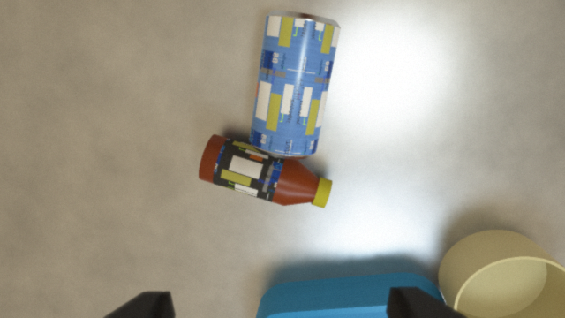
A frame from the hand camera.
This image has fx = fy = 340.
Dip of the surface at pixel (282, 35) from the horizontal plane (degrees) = 24
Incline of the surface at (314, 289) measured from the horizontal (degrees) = 90
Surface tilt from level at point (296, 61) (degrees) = 3
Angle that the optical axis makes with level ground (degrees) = 72
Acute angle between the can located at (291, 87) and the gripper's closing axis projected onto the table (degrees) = 80
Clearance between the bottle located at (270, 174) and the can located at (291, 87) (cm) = 0.6
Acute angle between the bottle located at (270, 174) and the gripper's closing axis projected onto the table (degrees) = 17
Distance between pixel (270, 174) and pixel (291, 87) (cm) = 8.9
